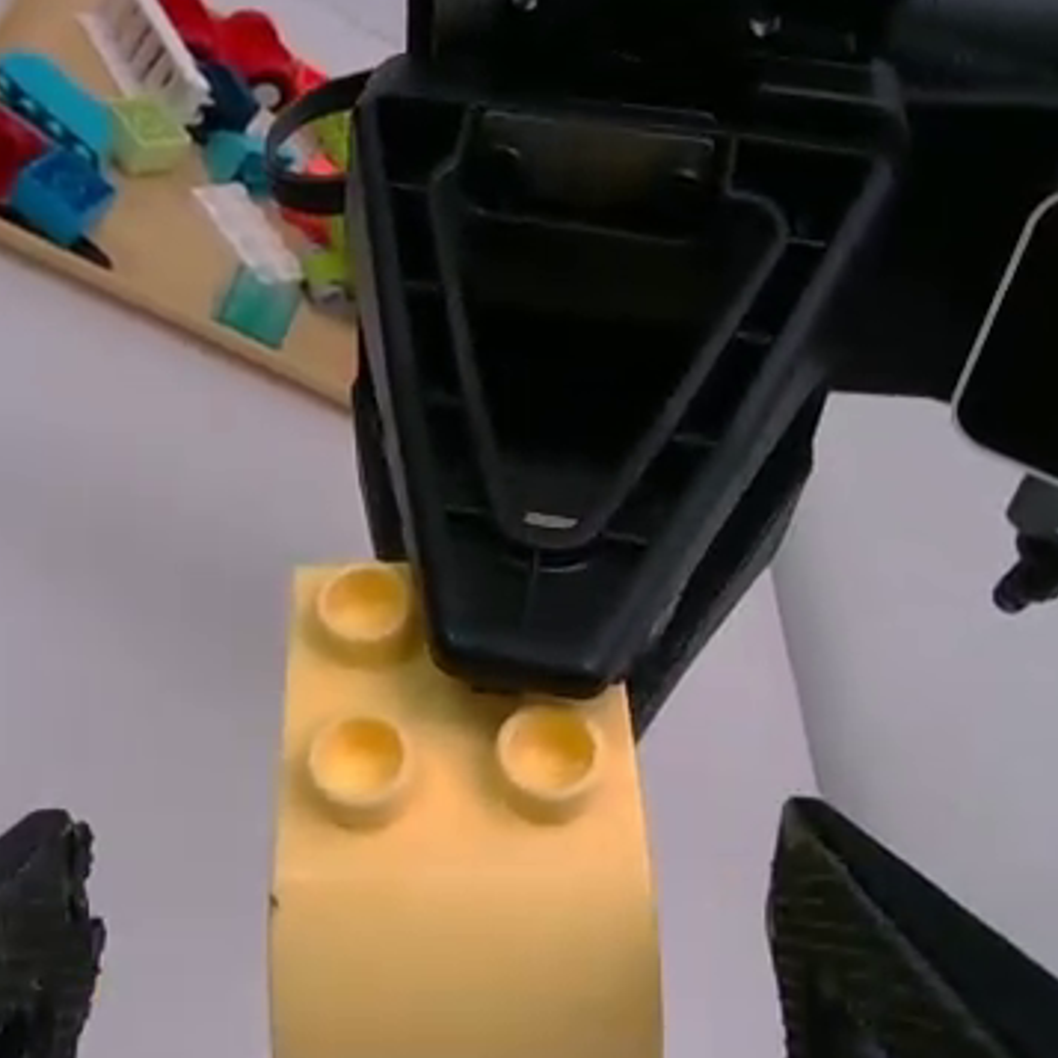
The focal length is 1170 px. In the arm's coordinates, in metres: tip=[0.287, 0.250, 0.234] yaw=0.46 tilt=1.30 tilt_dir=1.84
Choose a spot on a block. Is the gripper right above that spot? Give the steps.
Block: pixel (463, 914)
Spot straight below the gripper: (432, 872)
Offset right in the picture ≈ 0.001 m
Offset up in the picture ≈ -0.004 m
Picture right, in the arm's axes = (cos(yaw), sin(yaw)) = (cos(0.46), sin(0.46)) = (0.896, 0.444)
Picture up, in the arm's axes = (-sin(yaw), cos(yaw)) = (-0.444, 0.896)
Move = offset right × picture right + offset up × picture up = 0.001 × (0.896, 0.444) + (-0.004) × (-0.444, 0.896) = (0.003, -0.003) m
Target = tip + move = (0.287, 0.250) + (0.003, -0.003) = (0.290, 0.247) m
Length of the move = √(0.003² + (-0.003)²) = 0.004 m
Lined up (within 0.02 m)? 0.004 < 0.02, so yes
